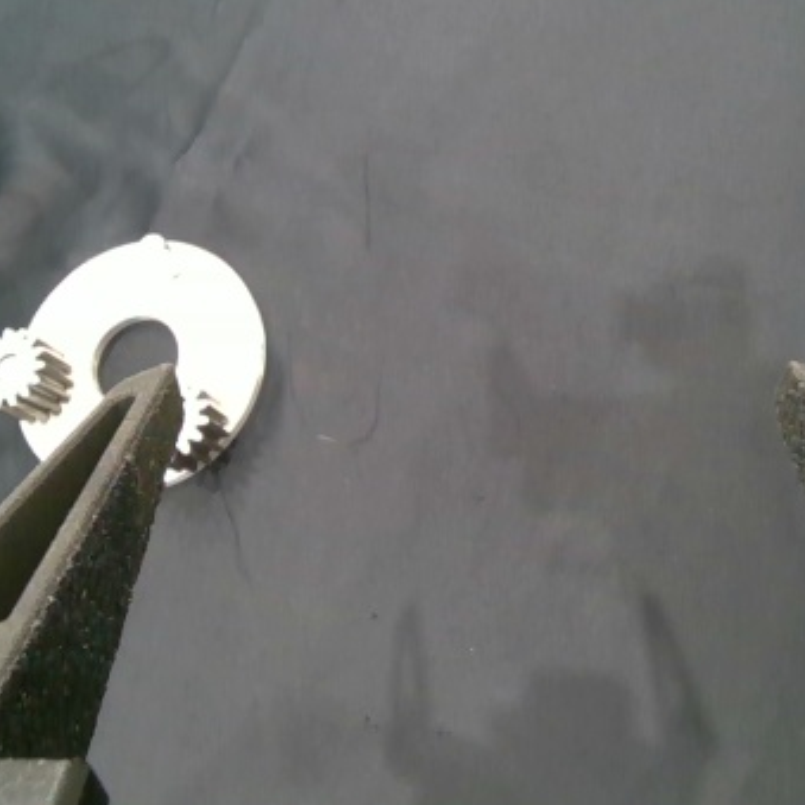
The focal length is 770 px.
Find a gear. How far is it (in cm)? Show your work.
Location: (20, 371)
Edge pixels: (7, 414), (35, 338)
Span in pixels = √((35 - 7)² + (414 - 338)²) = 81 px
Actual span ≈ 4.0 cm
Distance = focal length · actual span / span in pixels = 770 · 4.0 / 81 = 38.0 cm
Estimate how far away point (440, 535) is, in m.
0.357
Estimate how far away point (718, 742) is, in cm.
31.4
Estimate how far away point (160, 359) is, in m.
0.409
